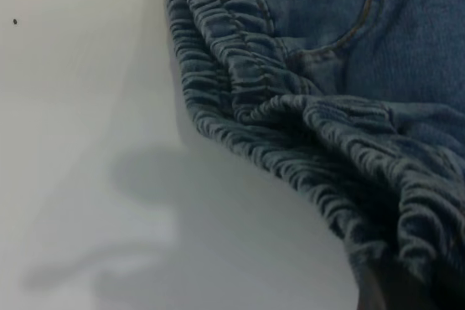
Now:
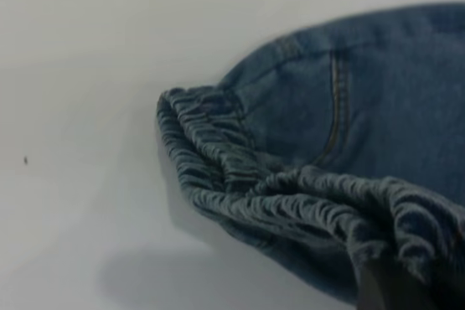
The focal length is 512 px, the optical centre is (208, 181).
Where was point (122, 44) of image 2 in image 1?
out of view
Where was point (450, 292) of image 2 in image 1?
on the gripper
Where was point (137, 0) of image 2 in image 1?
out of view
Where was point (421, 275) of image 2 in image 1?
on the gripper
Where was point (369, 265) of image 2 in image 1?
on the gripper
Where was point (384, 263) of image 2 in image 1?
on the gripper
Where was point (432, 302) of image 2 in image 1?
on the gripper
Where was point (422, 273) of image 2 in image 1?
on the gripper
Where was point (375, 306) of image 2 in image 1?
on the gripper
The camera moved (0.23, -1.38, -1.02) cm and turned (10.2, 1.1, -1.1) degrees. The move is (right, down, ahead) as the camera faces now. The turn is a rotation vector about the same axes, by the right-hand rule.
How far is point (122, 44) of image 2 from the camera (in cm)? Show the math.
Same point in image 1: out of view, so can't triangulate
Depth: about 44.4 cm
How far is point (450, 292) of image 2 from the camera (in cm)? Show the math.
Same point in image 1: it moves with the camera, so can't triangulate
Depth: about 10.5 cm
